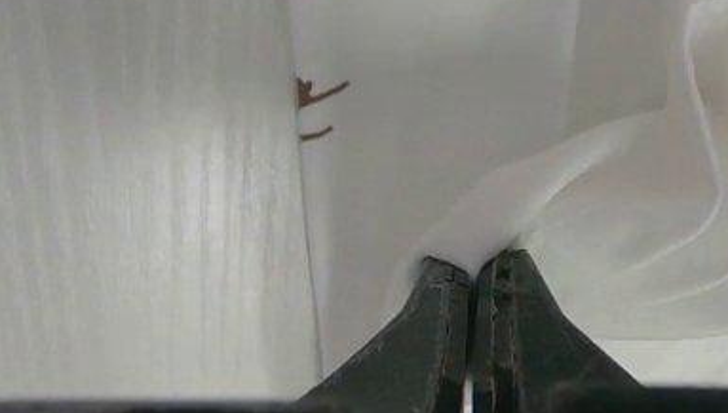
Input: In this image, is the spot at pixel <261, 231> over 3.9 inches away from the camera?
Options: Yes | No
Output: Yes
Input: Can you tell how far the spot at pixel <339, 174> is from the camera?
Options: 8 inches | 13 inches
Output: 8 inches
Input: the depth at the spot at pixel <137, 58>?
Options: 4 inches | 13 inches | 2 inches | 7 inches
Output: 7 inches
